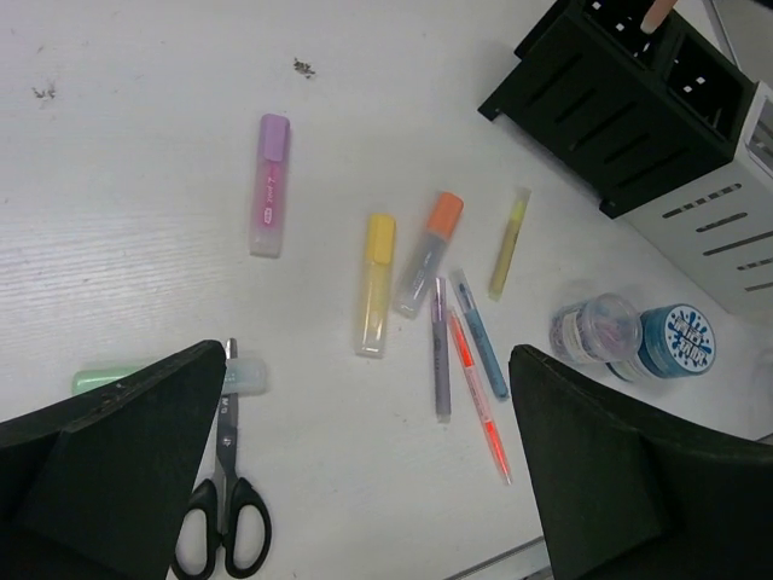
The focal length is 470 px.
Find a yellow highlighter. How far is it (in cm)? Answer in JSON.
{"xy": [379, 248], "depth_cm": 38.2}
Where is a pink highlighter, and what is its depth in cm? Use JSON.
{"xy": [267, 224], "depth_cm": 35.8}
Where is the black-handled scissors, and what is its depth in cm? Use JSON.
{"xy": [221, 496], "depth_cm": 31.2}
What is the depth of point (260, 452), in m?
0.330
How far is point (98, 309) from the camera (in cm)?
31.6
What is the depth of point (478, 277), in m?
0.426
